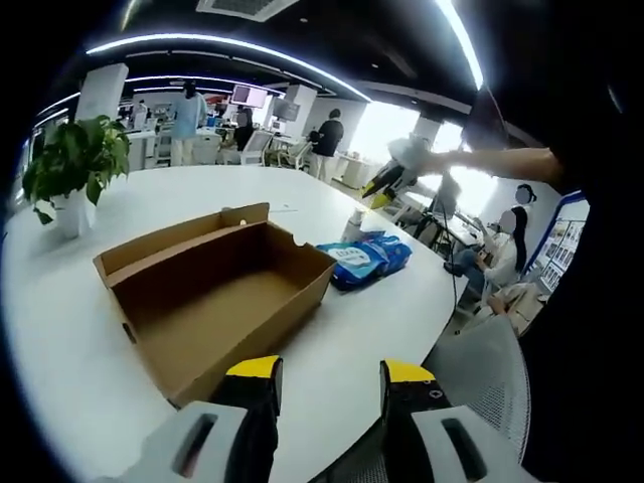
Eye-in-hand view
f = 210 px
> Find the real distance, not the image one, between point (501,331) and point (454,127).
Approximately 182 inches.
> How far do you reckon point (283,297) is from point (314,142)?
Approximately 125 inches.
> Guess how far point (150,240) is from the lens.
Approximately 11 inches.
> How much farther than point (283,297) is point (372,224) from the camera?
Approximately 19 inches.
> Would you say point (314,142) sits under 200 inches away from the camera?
Yes.
